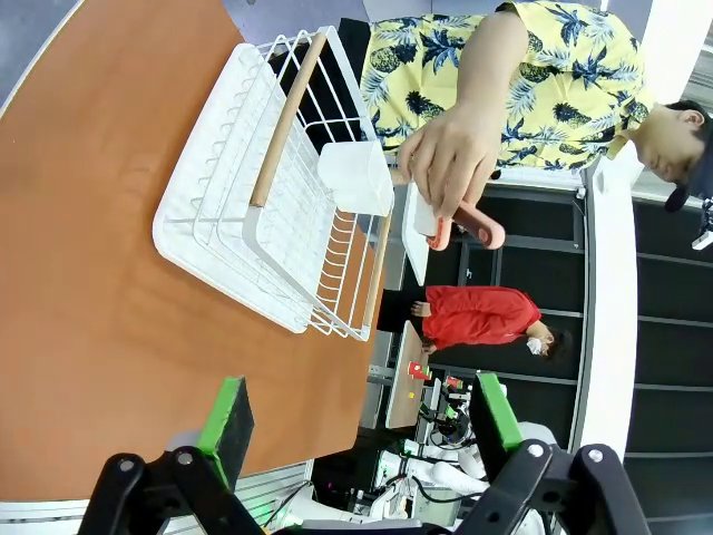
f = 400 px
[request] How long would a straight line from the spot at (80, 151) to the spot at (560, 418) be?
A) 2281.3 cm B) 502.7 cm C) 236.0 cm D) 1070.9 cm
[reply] B) 502.7 cm
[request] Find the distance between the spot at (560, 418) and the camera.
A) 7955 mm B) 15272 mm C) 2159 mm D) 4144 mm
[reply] D) 4144 mm
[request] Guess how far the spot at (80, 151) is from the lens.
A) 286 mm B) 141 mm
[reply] A) 286 mm
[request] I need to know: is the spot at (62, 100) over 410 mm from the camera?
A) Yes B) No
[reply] B) No
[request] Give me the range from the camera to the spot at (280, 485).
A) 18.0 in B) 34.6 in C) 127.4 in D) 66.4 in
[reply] B) 34.6 in
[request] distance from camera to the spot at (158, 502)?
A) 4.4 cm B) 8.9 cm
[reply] B) 8.9 cm
